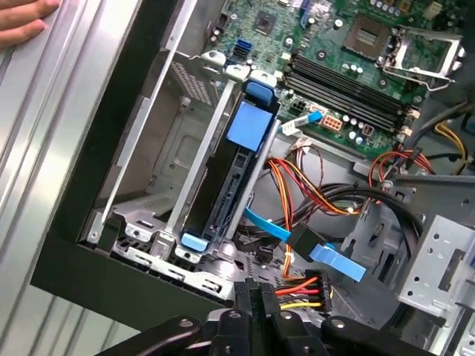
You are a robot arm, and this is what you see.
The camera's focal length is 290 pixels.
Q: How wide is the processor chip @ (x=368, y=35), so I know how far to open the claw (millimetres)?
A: 41 mm
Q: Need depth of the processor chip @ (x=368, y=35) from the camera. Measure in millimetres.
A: 323 mm
